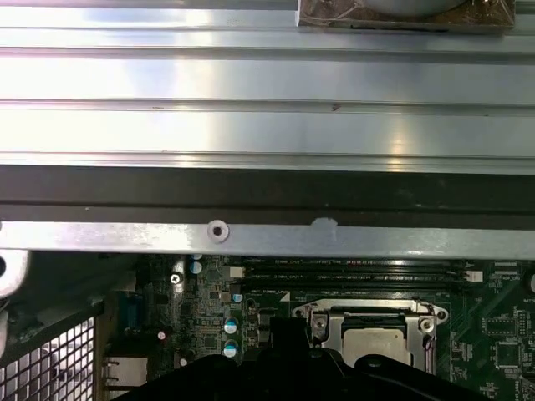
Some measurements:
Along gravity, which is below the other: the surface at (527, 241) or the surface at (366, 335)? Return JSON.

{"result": "surface at (366, 335)"}

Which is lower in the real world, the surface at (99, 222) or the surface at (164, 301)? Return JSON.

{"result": "surface at (164, 301)"}

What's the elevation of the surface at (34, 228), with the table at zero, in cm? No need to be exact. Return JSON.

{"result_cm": 18}

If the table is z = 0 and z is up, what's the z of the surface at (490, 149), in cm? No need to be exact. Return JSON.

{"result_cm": 0}

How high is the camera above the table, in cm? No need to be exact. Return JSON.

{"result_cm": 25}

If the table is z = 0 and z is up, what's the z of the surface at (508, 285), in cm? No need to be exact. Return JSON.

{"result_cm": 3}

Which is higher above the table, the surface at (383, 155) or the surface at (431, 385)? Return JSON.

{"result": "surface at (431, 385)"}

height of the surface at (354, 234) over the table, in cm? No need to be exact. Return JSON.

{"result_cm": 18}

